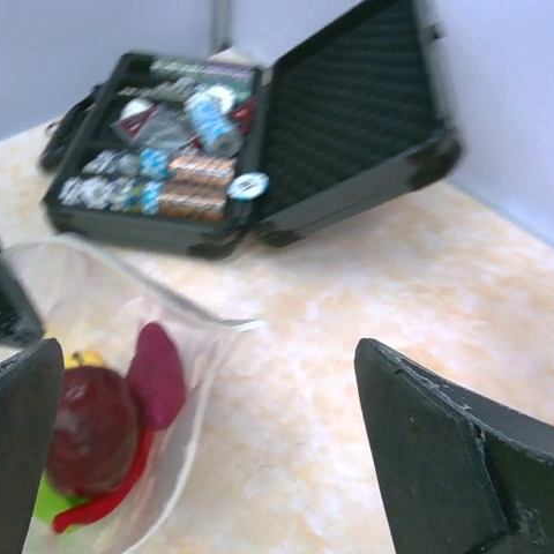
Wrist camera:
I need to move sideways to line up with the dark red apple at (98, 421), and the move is 7.4cm left.
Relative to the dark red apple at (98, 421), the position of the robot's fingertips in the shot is higher.
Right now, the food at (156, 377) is 23.7cm from the gripper tips.
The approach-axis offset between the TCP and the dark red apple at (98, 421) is 5.4cm.
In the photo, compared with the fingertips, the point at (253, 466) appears lower.
